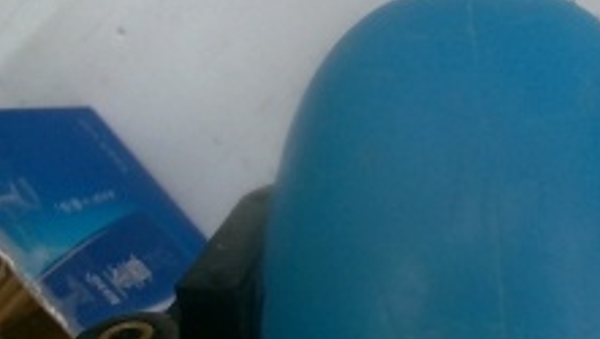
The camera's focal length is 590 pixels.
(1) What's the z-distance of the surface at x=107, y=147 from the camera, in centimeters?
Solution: I'd estimate 43.1 cm.
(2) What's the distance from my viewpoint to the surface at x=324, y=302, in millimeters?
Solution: Maybe 71 mm.
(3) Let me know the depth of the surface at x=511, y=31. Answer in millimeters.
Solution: Somewhere near 82 mm.
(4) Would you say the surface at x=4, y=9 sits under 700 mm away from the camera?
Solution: Yep.
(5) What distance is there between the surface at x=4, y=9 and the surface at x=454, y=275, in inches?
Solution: I'd say 18.6 in.
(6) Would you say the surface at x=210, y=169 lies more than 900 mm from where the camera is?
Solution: Nope.
